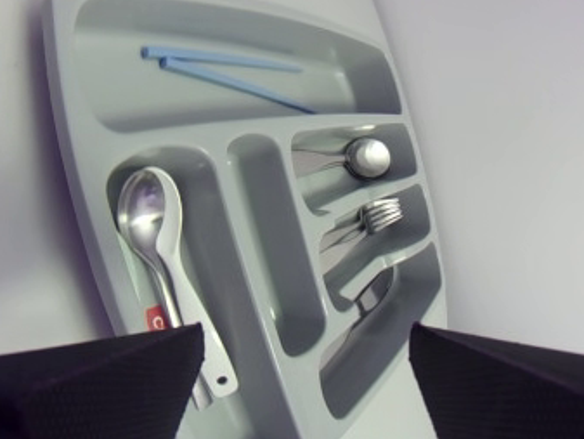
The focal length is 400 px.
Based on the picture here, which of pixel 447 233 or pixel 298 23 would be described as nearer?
pixel 298 23

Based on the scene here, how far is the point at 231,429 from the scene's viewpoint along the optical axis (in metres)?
0.206

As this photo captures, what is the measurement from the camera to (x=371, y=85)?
0.411 meters

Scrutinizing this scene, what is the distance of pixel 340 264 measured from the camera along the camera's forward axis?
334 millimetres

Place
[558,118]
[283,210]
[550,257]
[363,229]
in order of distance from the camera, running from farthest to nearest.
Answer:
[550,257], [558,118], [363,229], [283,210]

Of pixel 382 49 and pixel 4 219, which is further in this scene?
pixel 382 49

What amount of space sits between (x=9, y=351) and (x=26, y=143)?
0.089m

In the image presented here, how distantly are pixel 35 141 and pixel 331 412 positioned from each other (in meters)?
0.231

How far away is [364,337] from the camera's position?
33.5 centimetres

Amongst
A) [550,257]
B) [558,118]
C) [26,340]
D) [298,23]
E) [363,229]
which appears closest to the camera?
[26,340]

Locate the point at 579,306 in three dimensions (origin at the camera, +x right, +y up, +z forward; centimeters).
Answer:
(51.5, -15.3, 55.8)

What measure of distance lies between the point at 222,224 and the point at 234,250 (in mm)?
14

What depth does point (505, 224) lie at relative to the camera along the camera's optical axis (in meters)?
0.611

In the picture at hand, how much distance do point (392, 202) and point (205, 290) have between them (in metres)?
0.260

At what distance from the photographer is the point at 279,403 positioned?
20.1 cm

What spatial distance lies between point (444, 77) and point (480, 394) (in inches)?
25.52

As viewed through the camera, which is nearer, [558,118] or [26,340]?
[26,340]

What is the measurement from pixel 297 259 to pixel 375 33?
48.4cm

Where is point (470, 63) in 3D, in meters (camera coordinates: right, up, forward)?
(0.295, 0.265, 0.576)

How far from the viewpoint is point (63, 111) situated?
132 millimetres

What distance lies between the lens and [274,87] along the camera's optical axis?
312 mm

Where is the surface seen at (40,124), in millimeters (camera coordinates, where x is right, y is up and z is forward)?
(-116, 44, 151)

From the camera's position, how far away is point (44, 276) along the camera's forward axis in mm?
144
